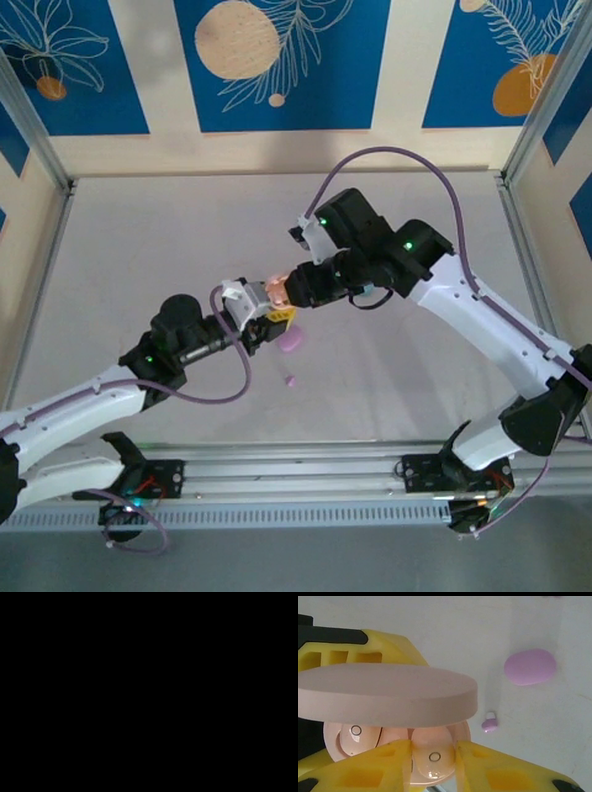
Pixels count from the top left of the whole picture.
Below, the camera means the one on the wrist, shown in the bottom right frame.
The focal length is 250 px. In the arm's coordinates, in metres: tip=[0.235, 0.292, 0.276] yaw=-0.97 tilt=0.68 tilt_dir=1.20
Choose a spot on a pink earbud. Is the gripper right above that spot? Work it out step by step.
Pink earbud: pixel (435, 761)
Going straight down, the gripper lands at: (433, 751)
Gap right in the image ≈ 0.003 m
Gap up in the image ≈ -0.001 m
Image right, in the arm's axes = (cos(yaw), sin(yaw)) = (cos(-0.97), sin(-0.97)) = (0.565, -0.825)
Image up, in the arm's axes = (-sin(yaw), cos(yaw)) = (0.825, 0.565)
Move = gap right · image right + gap up · image up = 0.003 · (0.565, -0.825) + (-0.001) · (0.825, 0.565) = (0.001, -0.003) m
Target = tip + move = (0.235, 0.292) + (0.001, -0.003) = (0.236, 0.289) m
Distance to move = √(0.001² + (-0.003)²) = 0.003 m
Lined up (within 0.02 m)? 0.003 < 0.02, so yes
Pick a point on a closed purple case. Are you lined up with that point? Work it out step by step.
Closed purple case: pixel (529, 666)
Going straight down, the gripper lands at: (433, 751)
Gap right in the image ≈ 0.019 m
Gap up in the image ≈ 0.045 m
Image right, in the arm's axes = (cos(yaw), sin(yaw)) = (cos(-0.97), sin(-0.97)) = (0.565, -0.825)
Image up, in the arm's axes = (-sin(yaw), cos(yaw)) = (0.825, 0.565)
Move = gap right · image right + gap up · image up = 0.019 · (0.565, -0.825) + 0.045 · (0.825, 0.565) = (0.048, 0.010) m
Target = tip + move = (0.235, 0.292) + (0.048, 0.010) = (0.283, 0.302) m
Distance to move = √(0.048² + 0.010²) = 0.049 m
Lined up (within 0.02 m)? 0.049 ≥ 0.02, so no
